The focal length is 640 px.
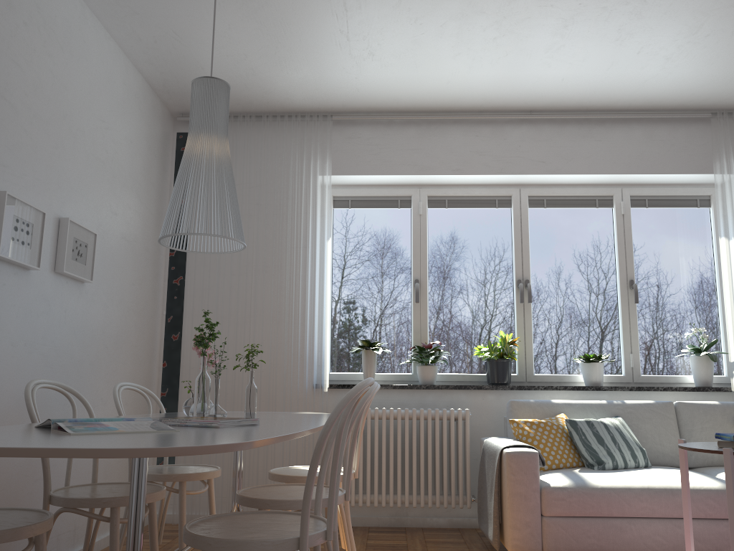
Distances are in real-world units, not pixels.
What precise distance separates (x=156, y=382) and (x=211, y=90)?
277 centimetres

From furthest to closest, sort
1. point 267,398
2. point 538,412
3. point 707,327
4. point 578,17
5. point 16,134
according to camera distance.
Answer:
1. point 707,327
2. point 267,398
3. point 538,412
4. point 578,17
5. point 16,134

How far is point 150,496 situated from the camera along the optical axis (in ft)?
7.43

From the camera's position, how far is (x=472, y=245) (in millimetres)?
4795

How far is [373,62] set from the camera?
3965mm

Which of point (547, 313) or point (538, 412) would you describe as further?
point (547, 313)

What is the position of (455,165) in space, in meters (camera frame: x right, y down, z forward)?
(0.65, -0.88, 4.64)

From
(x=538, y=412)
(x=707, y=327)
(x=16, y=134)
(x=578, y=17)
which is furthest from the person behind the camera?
(x=707, y=327)

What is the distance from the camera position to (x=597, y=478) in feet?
10.7

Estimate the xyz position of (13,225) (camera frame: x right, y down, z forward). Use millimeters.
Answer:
(-1483, -256, 2669)

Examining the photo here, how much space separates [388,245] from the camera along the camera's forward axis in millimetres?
4819

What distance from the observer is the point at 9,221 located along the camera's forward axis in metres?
2.64

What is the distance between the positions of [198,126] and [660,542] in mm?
2841

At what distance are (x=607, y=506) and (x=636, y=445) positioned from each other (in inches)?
27.1

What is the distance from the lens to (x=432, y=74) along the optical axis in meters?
4.11

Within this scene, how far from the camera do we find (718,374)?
180 inches

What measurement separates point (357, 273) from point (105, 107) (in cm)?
206

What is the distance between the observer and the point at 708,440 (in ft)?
12.7

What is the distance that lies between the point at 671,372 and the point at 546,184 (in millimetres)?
1642

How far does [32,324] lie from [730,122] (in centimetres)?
464

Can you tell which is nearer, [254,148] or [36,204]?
[36,204]

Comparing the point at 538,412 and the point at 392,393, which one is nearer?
the point at 538,412

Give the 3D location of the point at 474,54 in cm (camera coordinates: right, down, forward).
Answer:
(65, -141, 385)
